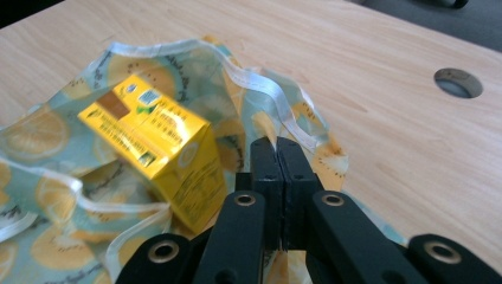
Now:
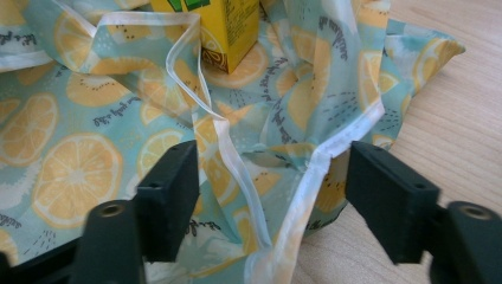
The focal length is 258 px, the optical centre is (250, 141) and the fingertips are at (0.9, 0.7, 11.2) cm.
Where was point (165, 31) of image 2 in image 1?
[136, 214]
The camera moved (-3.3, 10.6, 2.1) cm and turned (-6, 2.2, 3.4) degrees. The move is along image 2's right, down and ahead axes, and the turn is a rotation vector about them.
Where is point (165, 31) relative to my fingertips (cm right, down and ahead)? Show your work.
Match in image 1: (136, 214)
Lens distortion: small
With the camera's turn undone = (136, 214) rotated by (6, -2.2, -3.4) degrees = (131, 193)
Parallax in y = 193 - 31 = 162 px
Pixels from centre = 193 - 141 = 52 px
Depth = (focal length × move down - pixels from centre × move ahead) / parallax = (258 × 10.6 - 52 × 2.1) / 162 = (2734.8 - 109.2) / 162 = 2625.6 / 162 = 16.2 cm
Right of the camera = (x - centre x) × depth / focal length = (165 - 250) × 16.2 / 258 = -5.3 cm
Down from the camera = (y - centre y) × depth / focal length = (31 - 141) × 16.2 / 258 = -6.9 cm
From the fingertips = (right, down, depth) - fingertips = (-5.3, -6.9, 16.2) - (0.9, 0.7, 11.2) = (-6.2, -7.6, 5.0) cm
Between the fingers? no
